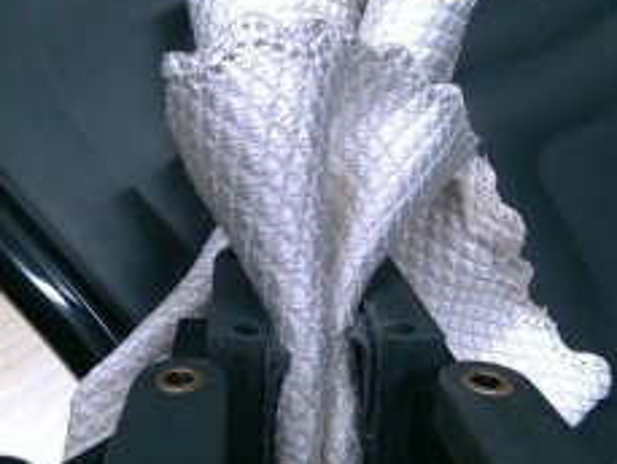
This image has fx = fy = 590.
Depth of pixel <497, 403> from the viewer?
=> 0.070m
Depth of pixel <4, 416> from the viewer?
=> 0.260m
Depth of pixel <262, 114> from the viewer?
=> 0.083m
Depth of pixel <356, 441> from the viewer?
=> 0.084m
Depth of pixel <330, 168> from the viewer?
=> 0.094m
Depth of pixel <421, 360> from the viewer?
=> 0.080m
